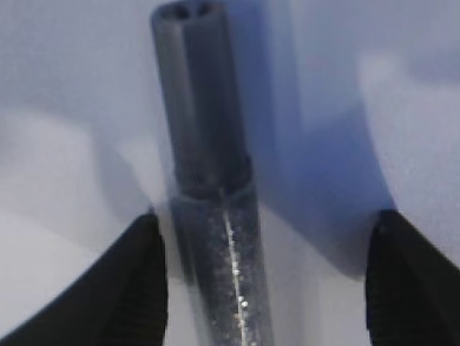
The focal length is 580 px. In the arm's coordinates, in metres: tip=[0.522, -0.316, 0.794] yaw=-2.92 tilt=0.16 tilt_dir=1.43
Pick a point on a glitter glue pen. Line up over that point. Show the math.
Glitter glue pen: pixel (215, 250)
Spot straight below the gripper: (264, 229)
Gap right in the image: about -0.009 m
Gap up in the image: about 0.006 m (measured parallel to the ground, though from here the point appears below the landing spot)
Image right, in the arm's axes = (cos(yaw), sin(yaw)) = (cos(-2.92), sin(-2.92)) = (-0.976, -0.220)
Image up, in the arm's axes = (-sin(yaw), cos(yaw)) = (0.220, -0.976)
Move = gap right * image right + gap up * image up = -0.009 * (-0.976, -0.220) + 0.006 * (0.220, -0.976) = (0.010, -0.004) m
New position = tip + move = (0.522, -0.316) + (0.010, -0.004) = (0.532, -0.320) m
Distance to move = sqrt(0.010^2 + (-0.004)^2) = 0.011 m
Lined up before the move (within 0.02 m)? 0.011 < 0.02, so yes
